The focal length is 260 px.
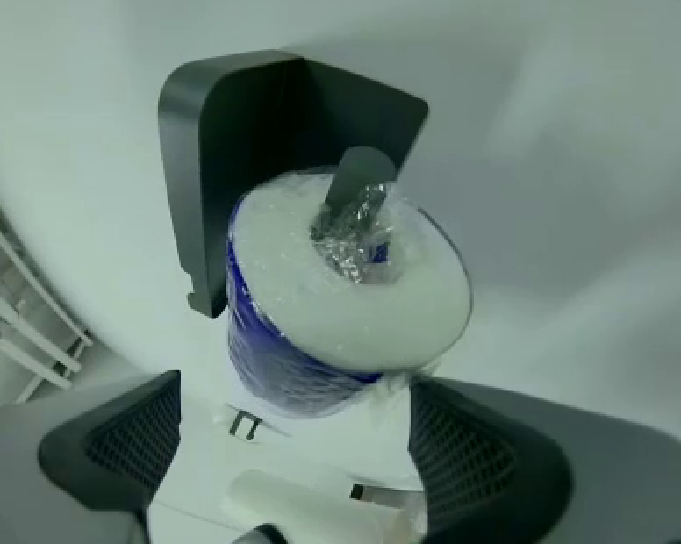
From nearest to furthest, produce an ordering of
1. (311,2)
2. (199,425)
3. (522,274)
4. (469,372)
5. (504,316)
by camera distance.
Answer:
(311,2), (522,274), (504,316), (469,372), (199,425)

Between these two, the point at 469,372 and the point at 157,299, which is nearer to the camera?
the point at 469,372

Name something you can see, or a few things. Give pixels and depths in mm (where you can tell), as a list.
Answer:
- roll (339, 313)
- holder (262, 125): 121 mm

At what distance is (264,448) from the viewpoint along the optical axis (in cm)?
164.3

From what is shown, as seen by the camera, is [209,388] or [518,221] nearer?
[518,221]

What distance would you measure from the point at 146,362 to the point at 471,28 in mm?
1619

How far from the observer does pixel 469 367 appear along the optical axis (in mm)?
294

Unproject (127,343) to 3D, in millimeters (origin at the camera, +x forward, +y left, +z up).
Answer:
(1012, 997, -369)

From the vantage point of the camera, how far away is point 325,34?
0.110m

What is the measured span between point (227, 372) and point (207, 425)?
4.878 ft

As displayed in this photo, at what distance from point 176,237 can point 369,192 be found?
0.098 m

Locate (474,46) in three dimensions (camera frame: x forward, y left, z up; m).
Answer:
(0.100, -0.071, 0.107)

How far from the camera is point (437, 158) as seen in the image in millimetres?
149

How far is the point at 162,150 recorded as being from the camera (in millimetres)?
81

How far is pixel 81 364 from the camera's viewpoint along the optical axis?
1.505 meters

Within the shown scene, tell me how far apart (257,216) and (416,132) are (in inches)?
4.21

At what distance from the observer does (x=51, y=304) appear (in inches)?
41.85

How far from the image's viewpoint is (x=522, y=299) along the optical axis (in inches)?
8.09
